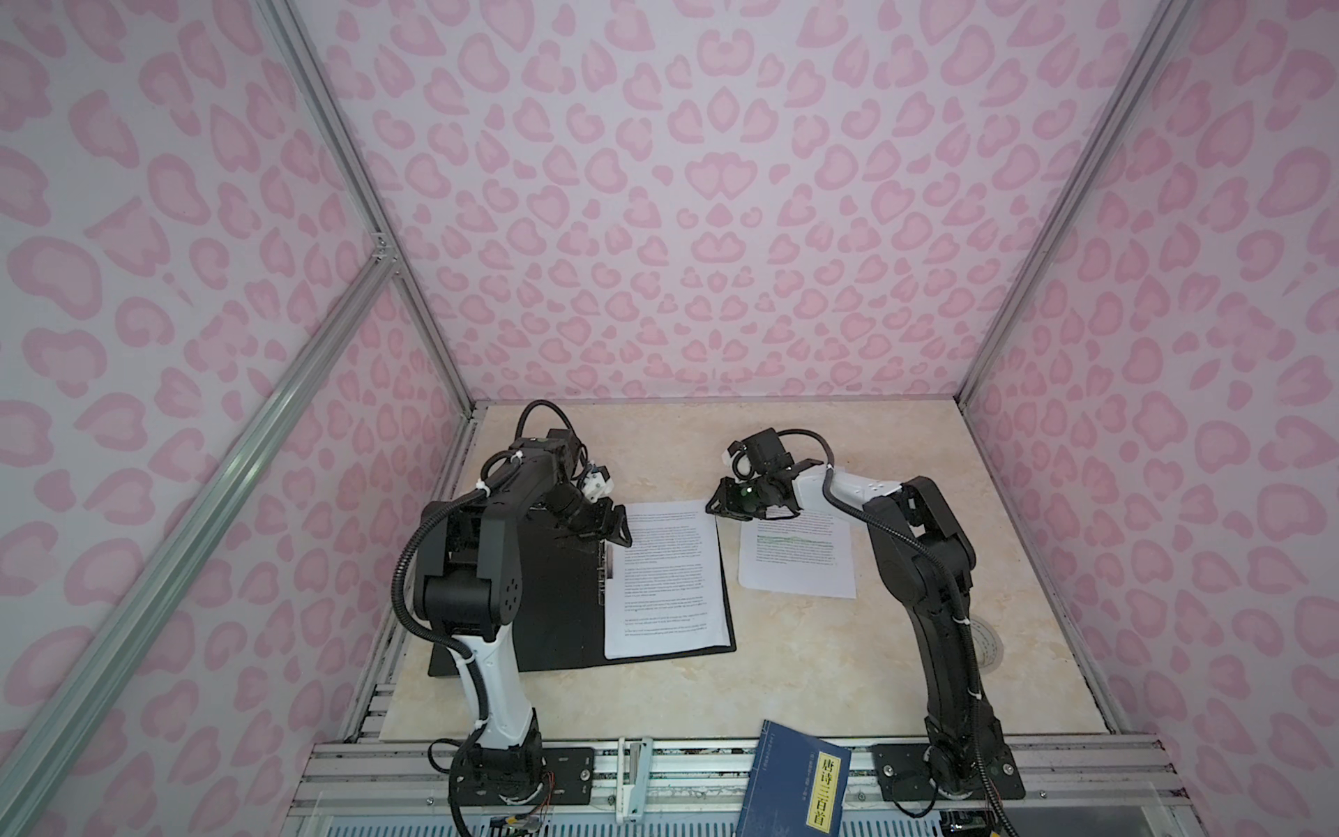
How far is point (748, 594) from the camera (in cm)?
93.5
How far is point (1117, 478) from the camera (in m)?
0.856
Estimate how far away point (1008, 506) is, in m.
1.098
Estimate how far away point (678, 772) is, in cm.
76.4
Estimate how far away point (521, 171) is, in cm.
86.9
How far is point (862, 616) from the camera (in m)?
0.905
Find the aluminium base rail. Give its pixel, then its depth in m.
(1098, 786), 0.743 m
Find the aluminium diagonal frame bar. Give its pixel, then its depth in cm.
(159, 580), 51.9 cm
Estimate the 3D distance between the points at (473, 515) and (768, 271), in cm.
73.0
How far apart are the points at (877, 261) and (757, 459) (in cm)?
46.9
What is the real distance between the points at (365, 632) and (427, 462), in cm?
35.4
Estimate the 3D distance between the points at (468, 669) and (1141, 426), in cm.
101.4
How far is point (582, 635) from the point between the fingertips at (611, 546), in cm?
15.5
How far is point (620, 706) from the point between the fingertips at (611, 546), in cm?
25.8
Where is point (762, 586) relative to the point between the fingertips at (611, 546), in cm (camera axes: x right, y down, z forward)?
27.1, 7.3, 0.3
